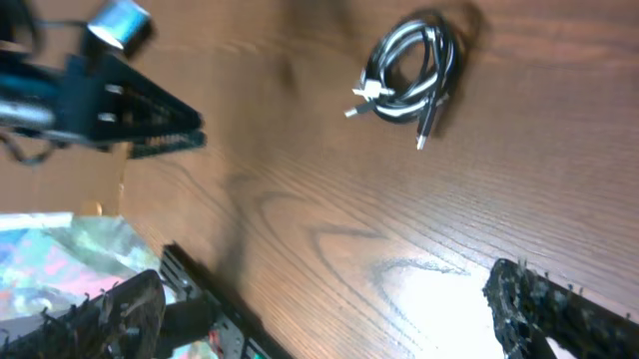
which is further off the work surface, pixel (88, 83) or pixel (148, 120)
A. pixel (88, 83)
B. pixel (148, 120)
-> A
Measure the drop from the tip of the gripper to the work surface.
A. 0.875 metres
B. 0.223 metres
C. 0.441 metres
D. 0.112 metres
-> B
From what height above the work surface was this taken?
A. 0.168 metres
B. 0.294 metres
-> B
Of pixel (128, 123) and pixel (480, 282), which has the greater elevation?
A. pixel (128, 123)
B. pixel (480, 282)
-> A
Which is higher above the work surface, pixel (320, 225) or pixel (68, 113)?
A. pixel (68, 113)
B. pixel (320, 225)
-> A
